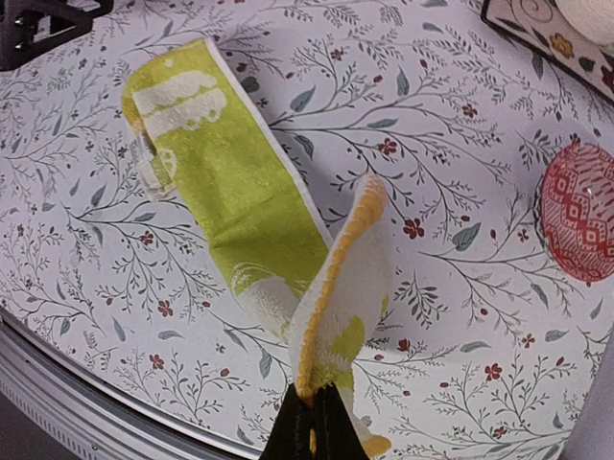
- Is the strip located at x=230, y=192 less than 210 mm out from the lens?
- no
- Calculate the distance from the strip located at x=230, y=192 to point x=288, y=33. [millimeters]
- 177 mm
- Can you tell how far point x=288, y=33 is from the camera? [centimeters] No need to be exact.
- 30 cm
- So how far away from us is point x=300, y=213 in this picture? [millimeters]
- 270 mm
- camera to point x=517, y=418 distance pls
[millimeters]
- 251 mm
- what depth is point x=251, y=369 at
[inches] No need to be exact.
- 11 in
